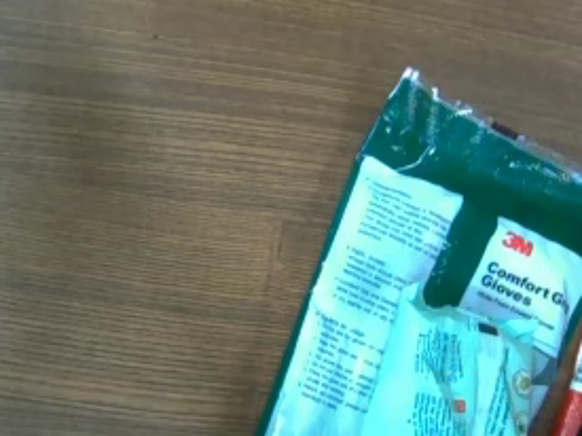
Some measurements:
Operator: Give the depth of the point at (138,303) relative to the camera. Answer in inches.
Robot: I'd estimate 12.1 in.
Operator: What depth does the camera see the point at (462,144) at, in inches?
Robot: Approximately 13.5 in.
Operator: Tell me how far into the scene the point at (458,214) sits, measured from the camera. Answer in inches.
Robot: I'd say 13.2 in.
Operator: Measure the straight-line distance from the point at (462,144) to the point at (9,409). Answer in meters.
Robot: About 0.243 m.
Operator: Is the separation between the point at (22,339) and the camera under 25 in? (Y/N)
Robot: Y
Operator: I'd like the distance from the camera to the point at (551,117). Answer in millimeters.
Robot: Roughly 369 mm from the viewpoint.
